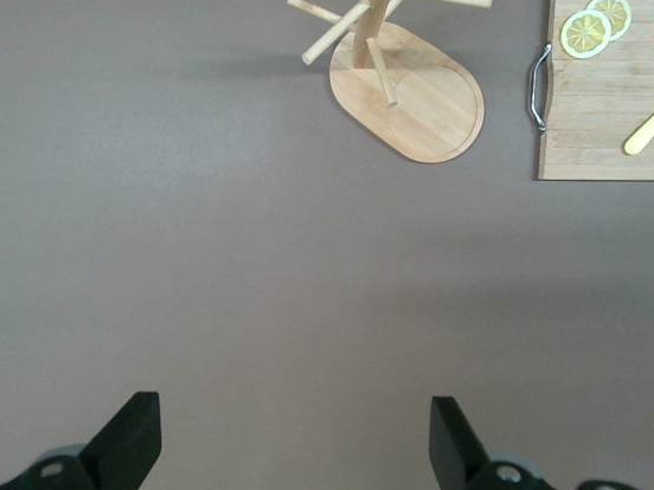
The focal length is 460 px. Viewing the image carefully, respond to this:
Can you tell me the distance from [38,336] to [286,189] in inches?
16.65

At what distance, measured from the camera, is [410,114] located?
60.9 cm

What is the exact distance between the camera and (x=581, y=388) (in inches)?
26.45

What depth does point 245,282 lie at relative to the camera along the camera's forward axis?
2.138ft

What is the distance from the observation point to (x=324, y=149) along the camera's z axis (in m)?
0.626

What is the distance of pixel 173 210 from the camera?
0.638 m

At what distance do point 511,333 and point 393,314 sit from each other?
0.172 m

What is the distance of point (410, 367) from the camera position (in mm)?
668

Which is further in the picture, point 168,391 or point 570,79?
point 168,391

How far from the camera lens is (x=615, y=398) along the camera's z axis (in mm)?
674

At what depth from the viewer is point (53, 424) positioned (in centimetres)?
68.2

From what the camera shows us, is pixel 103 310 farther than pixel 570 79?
Yes

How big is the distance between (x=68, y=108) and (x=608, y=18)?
2.357ft

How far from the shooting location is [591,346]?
0.663m

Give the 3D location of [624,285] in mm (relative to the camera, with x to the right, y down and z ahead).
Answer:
(424, 58, 650)

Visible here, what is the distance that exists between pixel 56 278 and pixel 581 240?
74.6 centimetres

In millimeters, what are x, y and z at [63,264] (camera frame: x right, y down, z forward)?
(-376, 28, 649)

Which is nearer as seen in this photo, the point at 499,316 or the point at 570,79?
the point at 570,79

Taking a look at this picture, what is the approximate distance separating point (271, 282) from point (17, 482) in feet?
1.791

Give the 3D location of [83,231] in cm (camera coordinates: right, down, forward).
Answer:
(-34.3, -1.9, 64.2)

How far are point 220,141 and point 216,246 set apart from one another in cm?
14.5
